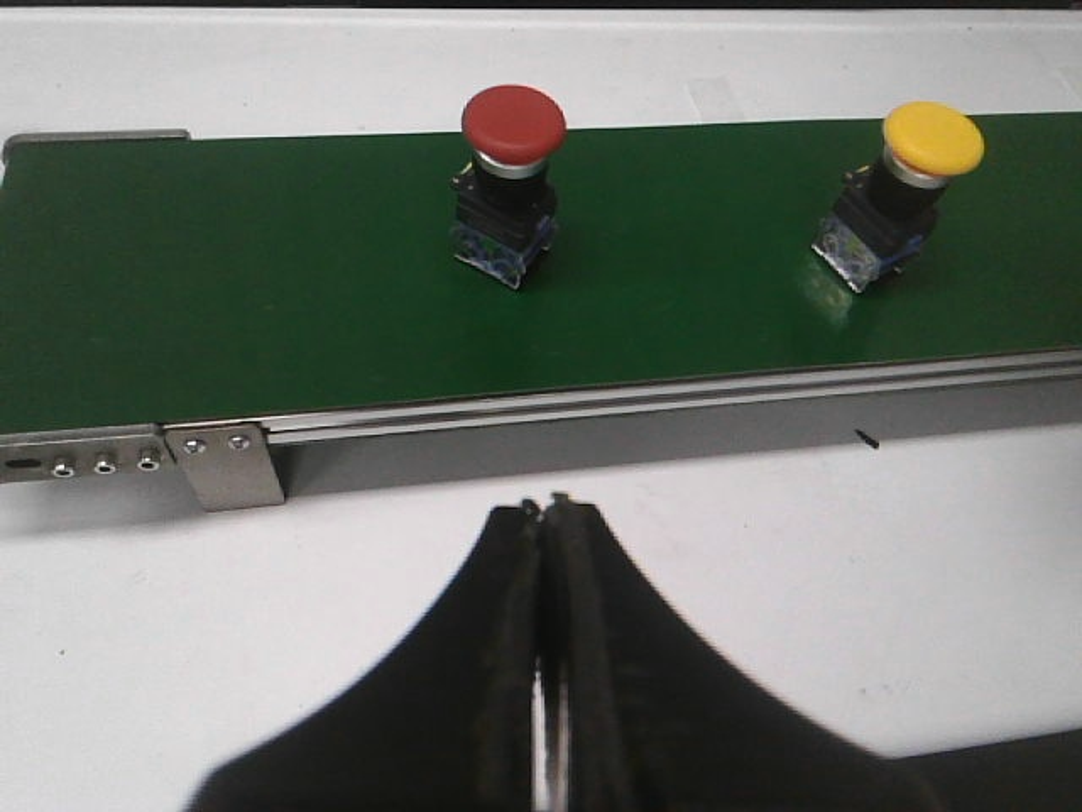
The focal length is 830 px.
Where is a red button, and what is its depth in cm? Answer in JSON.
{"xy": [513, 122], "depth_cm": 29.4}
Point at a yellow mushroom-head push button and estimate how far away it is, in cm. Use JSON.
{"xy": [881, 220], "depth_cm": 33.8}
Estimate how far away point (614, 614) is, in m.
0.084
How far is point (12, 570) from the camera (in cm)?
33.4
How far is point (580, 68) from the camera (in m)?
0.543
